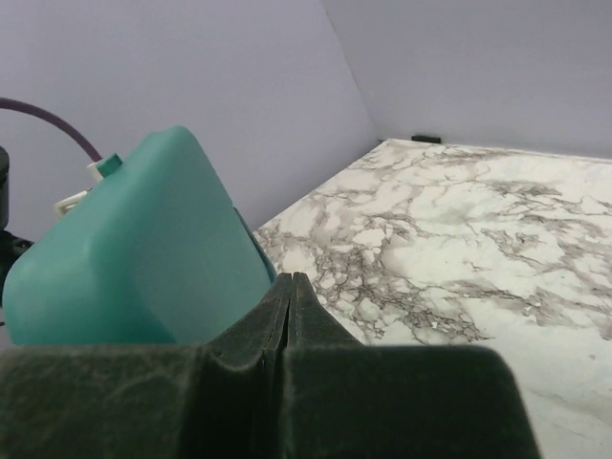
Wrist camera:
What depth does the camera see pixel 518,216 at in meters? No need to be exact. Digits only. -> 0.45
Pixel 185,29 vs pixel 441,294: is the first one nearer the camera? (yes/no) -> No
What is the distance between the camera and pixel 431,76 in meters? No need to be exact. Digits only. -> 0.64
Camera-wise, pixel 593,168 or pixel 89,140, which is closer? -> pixel 593,168
Depth to pixel 434,113, please. Answer in meters. No need to be exact. Digits only. -> 0.69
dist pixel 431,76 to pixel 518,216 in meters? No need to be exact. Digits only. -> 0.32
